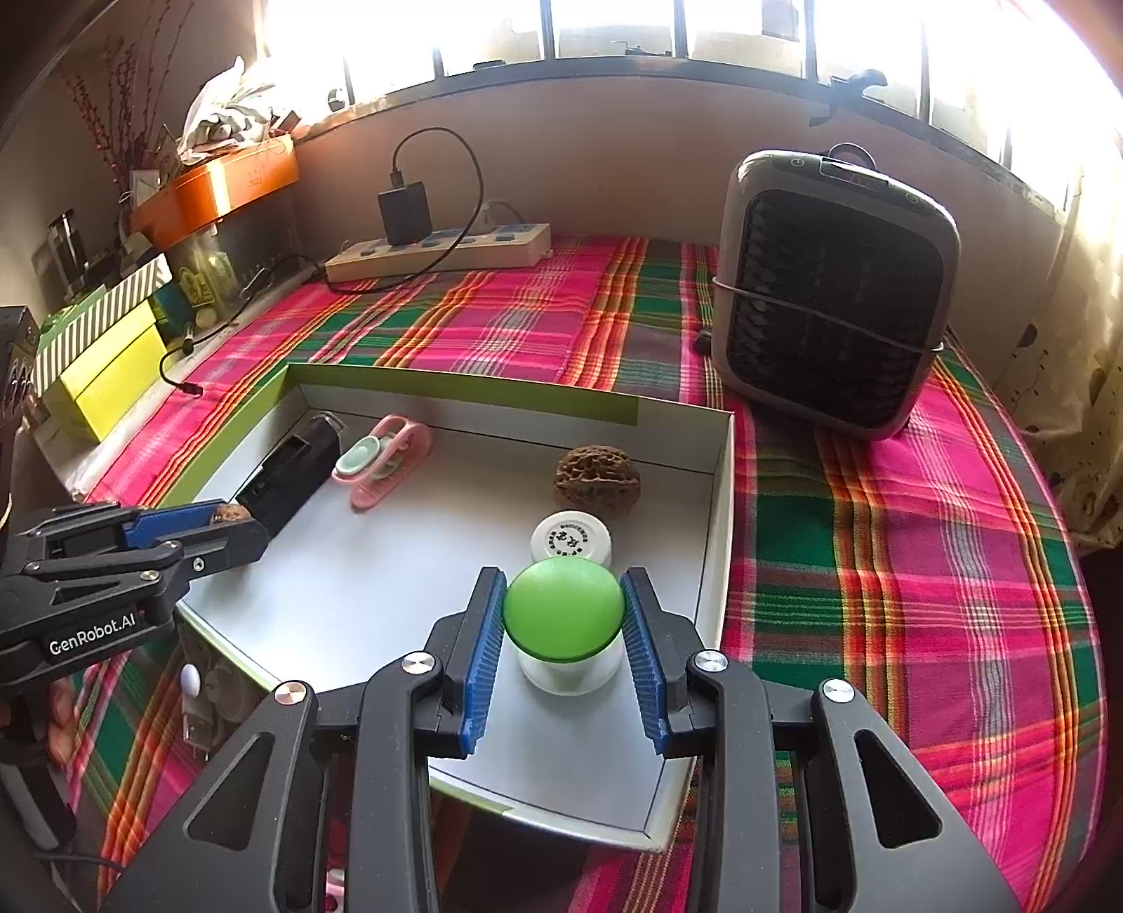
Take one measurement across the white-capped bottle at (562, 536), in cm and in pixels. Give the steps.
Actual span ≈ 2.7 cm
Edge pixels: (532, 534), (611, 540)
Apparent span = √((611 − 532)² + (540 − 534)²) = 79 px
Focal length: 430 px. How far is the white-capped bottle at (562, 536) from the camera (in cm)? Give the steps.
Distance = focal length × actual span ÷ apparent span = 430 × 2.7 ÷ 79 = 14.7 cm
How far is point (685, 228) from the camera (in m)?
0.407
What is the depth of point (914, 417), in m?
0.204
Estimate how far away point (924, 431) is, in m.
0.193
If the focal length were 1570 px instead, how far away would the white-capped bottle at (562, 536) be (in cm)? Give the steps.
Distance = focal length × actual span ÷ apparent span = 1570 × 2.7 ÷ 79 = 53.7 cm
